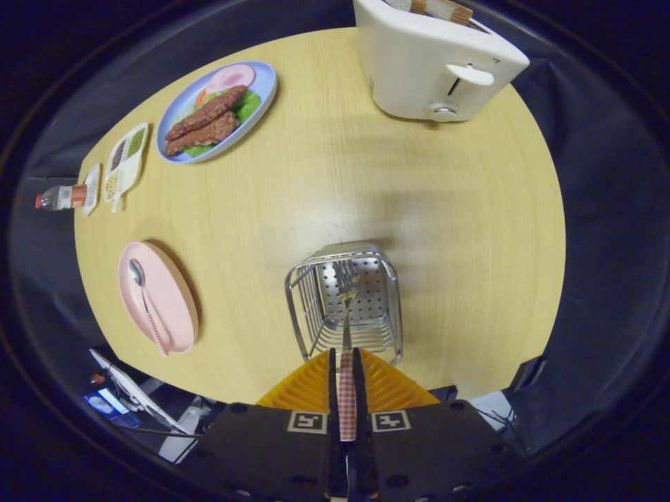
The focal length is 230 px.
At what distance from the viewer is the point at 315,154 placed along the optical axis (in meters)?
0.233

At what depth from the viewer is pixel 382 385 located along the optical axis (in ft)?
0.295

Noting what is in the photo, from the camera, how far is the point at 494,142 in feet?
0.648

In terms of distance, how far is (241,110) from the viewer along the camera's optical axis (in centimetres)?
21.9

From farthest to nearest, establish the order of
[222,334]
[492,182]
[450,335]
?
1. [222,334]
2. [450,335]
3. [492,182]

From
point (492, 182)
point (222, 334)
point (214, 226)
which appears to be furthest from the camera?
point (222, 334)

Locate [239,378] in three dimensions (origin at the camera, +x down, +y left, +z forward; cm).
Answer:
(25.1, 16.9, 30.0)

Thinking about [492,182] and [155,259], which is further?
[155,259]

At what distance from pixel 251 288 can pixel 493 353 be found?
0.359 metres

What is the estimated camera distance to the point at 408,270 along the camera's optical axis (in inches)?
9.32

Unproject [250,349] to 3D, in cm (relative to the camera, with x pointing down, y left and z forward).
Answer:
(16.5, 12.6, 28.4)

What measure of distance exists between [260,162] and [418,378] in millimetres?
392

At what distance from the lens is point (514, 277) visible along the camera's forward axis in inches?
8.62

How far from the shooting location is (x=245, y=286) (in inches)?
10.56

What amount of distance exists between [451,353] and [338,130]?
35.3 centimetres

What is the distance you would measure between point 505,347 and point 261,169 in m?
0.442

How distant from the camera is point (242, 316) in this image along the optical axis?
27.6 centimetres

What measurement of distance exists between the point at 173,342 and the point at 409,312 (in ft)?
1.293

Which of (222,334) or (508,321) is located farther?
(222,334)

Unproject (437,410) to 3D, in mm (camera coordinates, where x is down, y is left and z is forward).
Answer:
(69, -38, 56)

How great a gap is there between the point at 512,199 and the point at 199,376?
24.40 inches

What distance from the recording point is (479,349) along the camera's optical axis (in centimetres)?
23.7

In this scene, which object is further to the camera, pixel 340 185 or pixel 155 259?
pixel 155 259
